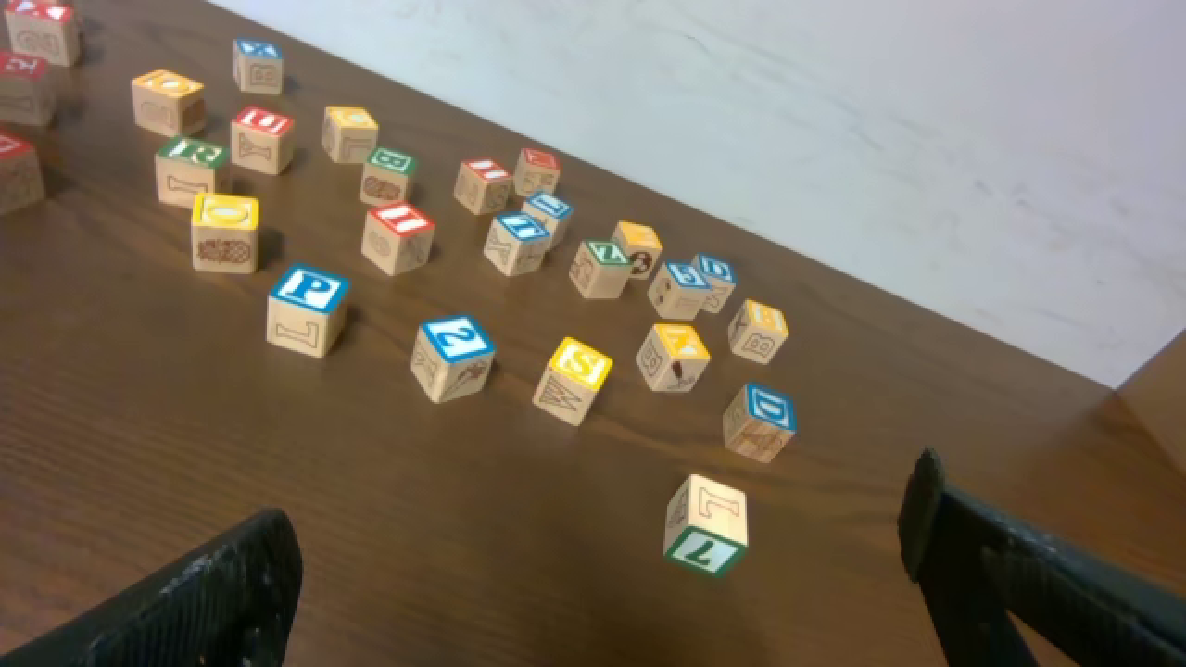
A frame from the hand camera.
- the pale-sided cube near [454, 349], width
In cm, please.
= 4.4
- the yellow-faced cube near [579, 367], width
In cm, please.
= 2.8
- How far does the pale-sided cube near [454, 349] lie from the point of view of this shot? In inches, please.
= 11.7
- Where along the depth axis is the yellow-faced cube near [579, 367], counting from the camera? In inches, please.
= 12.6
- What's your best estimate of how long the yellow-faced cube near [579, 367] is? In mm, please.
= 40
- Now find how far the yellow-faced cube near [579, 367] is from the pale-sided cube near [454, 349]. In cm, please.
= 6.6
